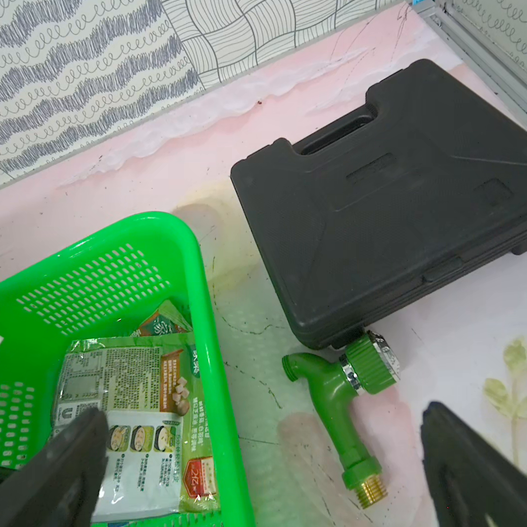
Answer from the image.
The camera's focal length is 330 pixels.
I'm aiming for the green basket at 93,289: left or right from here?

left

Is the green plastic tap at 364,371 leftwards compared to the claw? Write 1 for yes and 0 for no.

0

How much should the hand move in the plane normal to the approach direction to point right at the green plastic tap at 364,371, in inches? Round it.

right by 3 in, down by 4 in

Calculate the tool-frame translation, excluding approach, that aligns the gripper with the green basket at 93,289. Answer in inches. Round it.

left by 7 in, down by 4 in

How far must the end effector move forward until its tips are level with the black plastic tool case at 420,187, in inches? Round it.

around 7 in

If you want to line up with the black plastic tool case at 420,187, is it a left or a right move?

right

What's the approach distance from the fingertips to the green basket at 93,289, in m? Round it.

around 0.21 m

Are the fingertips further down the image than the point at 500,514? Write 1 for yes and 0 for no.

0

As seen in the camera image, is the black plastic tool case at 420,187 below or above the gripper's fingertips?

above

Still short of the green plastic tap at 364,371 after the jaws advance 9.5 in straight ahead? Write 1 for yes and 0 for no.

0

